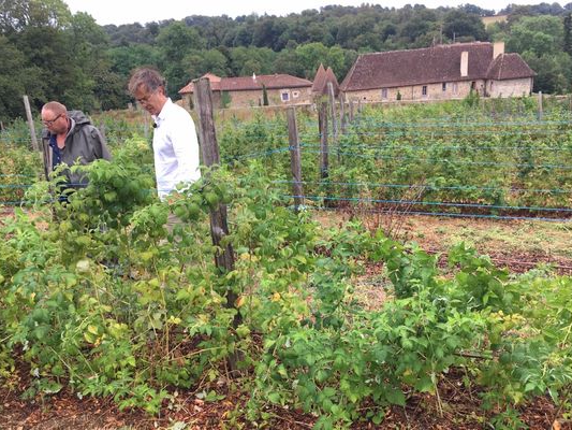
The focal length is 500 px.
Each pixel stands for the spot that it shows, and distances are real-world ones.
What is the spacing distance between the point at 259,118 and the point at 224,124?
7.12ft

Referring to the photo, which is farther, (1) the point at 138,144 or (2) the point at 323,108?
(2) the point at 323,108

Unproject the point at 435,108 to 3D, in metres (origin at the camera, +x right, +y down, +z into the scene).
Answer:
(6.96, -4.98, 23.32)

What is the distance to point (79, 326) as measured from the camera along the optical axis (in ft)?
8.18

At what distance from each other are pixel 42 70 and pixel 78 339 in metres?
41.0

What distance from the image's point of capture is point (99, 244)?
271 centimetres

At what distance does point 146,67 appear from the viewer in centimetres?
338

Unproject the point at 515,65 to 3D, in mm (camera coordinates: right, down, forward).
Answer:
(19583, -12767, 42658)

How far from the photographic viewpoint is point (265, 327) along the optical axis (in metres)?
2.44

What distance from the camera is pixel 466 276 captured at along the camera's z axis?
2348mm

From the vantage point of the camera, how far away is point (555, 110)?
47.6 ft

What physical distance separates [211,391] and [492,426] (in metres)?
1.42

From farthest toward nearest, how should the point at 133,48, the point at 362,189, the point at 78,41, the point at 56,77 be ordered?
the point at 133,48 → the point at 78,41 → the point at 56,77 → the point at 362,189

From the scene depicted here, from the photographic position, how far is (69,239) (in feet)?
8.59

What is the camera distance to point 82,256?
2.67 metres

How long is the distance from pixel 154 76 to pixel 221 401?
2.10 m

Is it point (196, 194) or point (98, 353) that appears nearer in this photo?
point (196, 194)

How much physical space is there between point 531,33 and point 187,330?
7746cm

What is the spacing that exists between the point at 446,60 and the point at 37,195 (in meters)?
46.8

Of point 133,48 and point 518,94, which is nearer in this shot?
point 518,94

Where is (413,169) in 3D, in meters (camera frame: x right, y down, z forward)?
(1.98, -0.71, 7.76)

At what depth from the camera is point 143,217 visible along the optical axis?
2.43 meters

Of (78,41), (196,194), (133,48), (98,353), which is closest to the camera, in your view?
(196,194)
